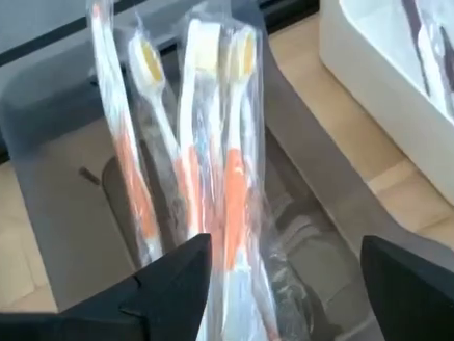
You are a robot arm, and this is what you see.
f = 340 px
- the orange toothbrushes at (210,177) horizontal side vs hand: left
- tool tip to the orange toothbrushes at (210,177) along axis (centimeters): 5.4
